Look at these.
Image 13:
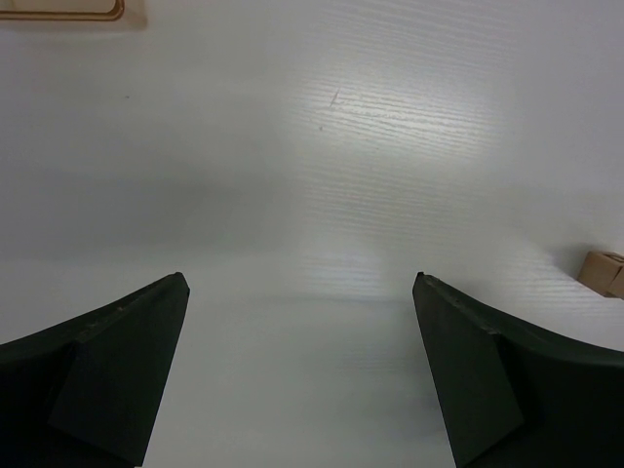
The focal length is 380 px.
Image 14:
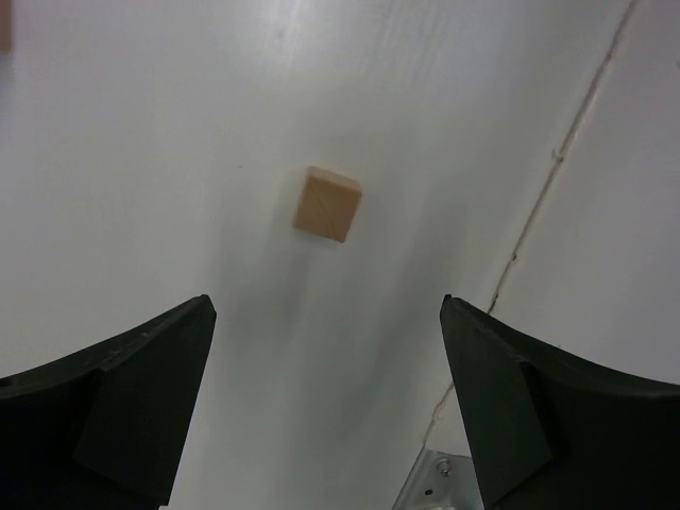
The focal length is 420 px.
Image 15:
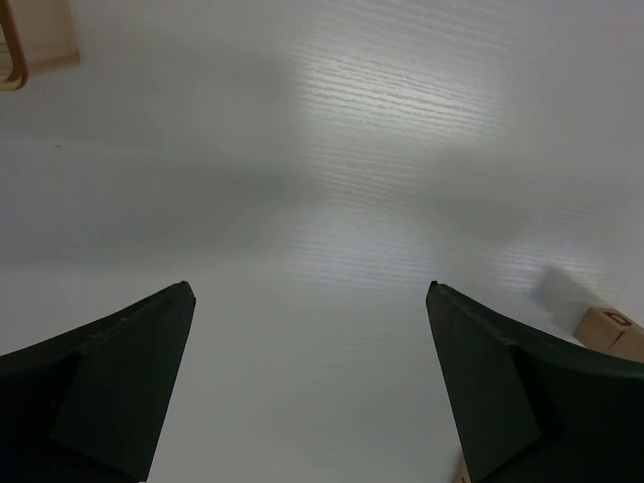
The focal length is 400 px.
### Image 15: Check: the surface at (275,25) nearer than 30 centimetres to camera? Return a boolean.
true

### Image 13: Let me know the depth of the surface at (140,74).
About 22.2 centimetres.

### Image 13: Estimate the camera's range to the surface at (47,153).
It's about 22.8 centimetres away.

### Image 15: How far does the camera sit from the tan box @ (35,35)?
About 12.9 centimetres.

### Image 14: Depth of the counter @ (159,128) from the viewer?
22.4 centimetres or so.

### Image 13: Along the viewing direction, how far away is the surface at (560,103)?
27.3 centimetres.

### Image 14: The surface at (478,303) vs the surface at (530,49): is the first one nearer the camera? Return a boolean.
false

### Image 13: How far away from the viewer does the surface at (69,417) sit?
Depth: 7.8 centimetres.

